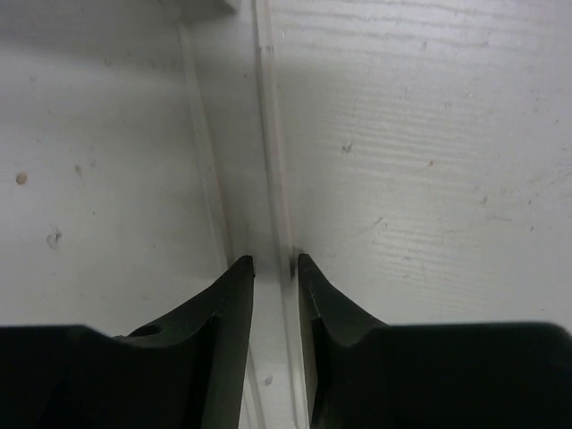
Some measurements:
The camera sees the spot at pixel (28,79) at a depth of 13 cm.
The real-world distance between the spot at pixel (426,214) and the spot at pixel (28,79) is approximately 16 cm.
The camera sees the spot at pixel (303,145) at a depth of 13 cm.
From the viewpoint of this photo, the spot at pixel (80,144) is 13 cm away.
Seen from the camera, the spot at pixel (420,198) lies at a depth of 14 cm.
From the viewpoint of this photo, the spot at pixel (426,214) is 14 cm away.
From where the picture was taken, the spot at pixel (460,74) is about 12 cm away.
